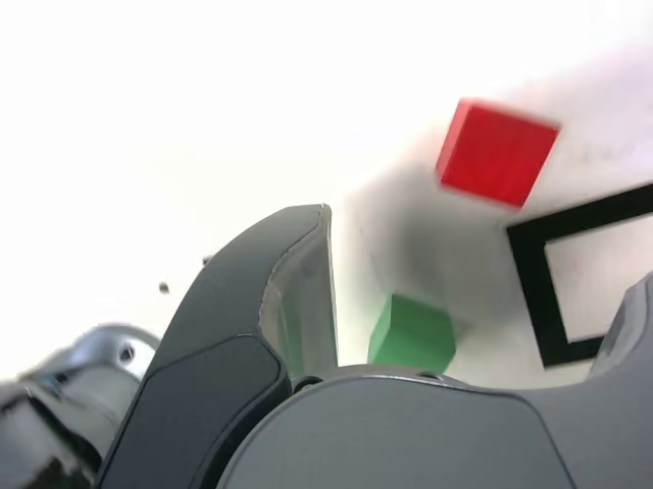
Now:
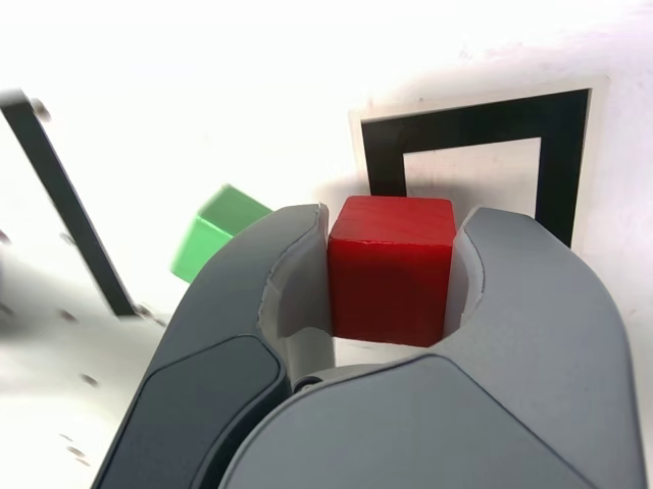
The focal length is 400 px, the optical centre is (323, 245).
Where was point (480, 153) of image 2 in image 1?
[613, 229]
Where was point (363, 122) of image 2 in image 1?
[508, 227]
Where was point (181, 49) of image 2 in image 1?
[350, 196]
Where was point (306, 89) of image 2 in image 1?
[455, 207]
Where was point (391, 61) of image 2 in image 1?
hidden
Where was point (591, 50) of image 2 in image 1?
out of view
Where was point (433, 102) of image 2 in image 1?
[565, 198]
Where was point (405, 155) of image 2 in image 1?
[546, 242]
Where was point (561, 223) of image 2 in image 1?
out of view
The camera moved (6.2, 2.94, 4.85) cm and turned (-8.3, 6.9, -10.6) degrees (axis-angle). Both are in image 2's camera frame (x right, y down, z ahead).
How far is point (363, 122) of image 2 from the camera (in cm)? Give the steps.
Same point in image 1: (508, 227)
Lens distortion: small
With the camera's turn undone = (508, 227) rotated by (8.3, -6.9, 10.6) degrees = (460, 200)
Shift in x = 460 - 363 = 97 px
Pixels from centre = 460 - 323 = 137 px
Depth = (focal length × move right - pixels from centre × move ahead) / shift = (400 × 6.2 - 137 × 4.85) / 97 = (2480 - 664.45) / 97 = 1815.55 / 97 = 18.7 cm
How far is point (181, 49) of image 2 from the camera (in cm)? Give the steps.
Same point in image 1: (350, 196)
Lens distortion: small
With the camera's turn undone = (350, 196) rotated by (8.3, -6.9, 10.6) degrees = (316, 138)
Shift in x = 316 - 181 = 135 px
Pixels from centre = 316 - 323 = -7 px
Depth = (focal length × move right - pixels from centre × move ahead) / shift = (400 × 6.2 - (-7) × 4.85) / 135 = (2480 - (-33.95)) / 135 = 2513.95 / 135 = 18.6 cm
